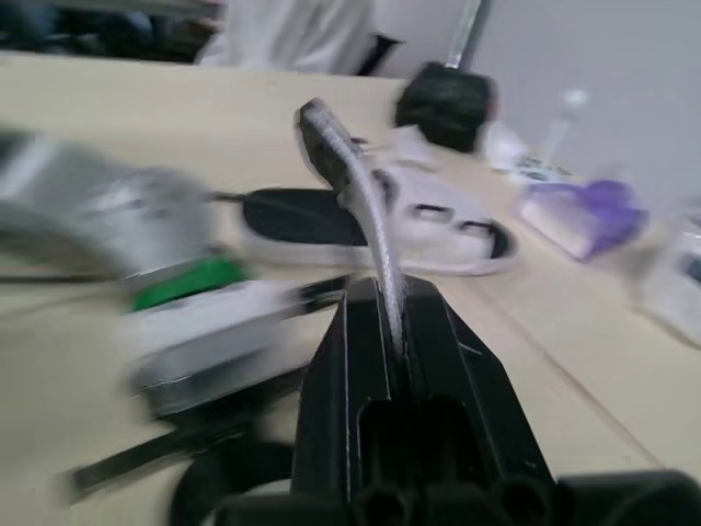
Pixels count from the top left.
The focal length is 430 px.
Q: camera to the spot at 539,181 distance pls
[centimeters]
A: It's roughly 58.3 cm from the lens.
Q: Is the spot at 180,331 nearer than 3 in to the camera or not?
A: Nope.
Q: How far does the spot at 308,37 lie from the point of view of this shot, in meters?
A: About 0.918 m.
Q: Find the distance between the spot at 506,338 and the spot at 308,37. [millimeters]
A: That's roughly 833 mm.
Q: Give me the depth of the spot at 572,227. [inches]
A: Around 17.7 in.
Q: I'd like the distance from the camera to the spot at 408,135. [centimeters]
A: 49.7 cm, roughly.
